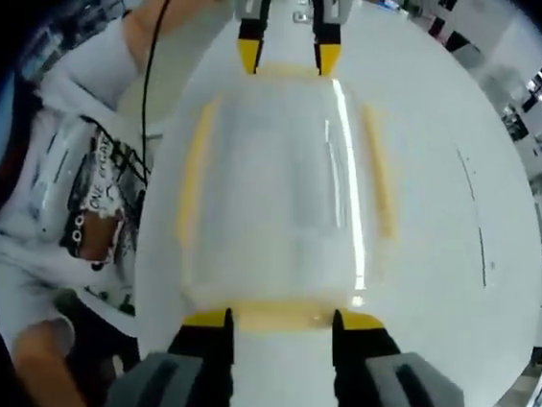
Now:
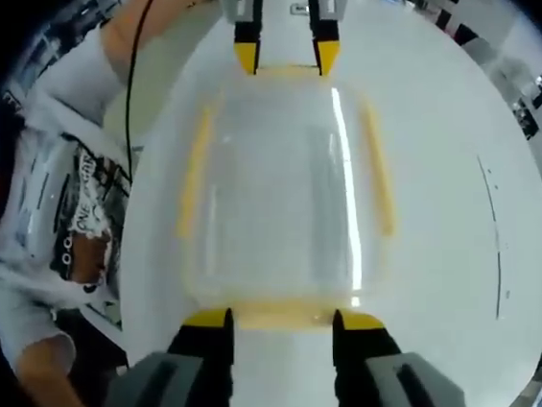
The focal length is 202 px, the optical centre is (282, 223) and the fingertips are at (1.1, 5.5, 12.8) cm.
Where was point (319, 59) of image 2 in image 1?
[320, 61]
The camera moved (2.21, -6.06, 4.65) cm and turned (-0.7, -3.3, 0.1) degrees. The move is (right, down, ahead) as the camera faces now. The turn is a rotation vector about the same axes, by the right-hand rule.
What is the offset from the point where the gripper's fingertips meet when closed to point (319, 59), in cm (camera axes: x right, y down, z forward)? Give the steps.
Match in image 1: (320, 61)
Lens distortion: too large to triangulate
Depth by eye ~ 13.9 cm
Right of the camera ~ 3.4 cm
Down from the camera ~ -15.2 cm
From the fingertips = (right, down, depth) - fingertips = (3.4, -15.2, 13.9) - (1.1, 5.5, 12.8) = (2.3, -20.7, 1.1) cm
Between the fingers? no
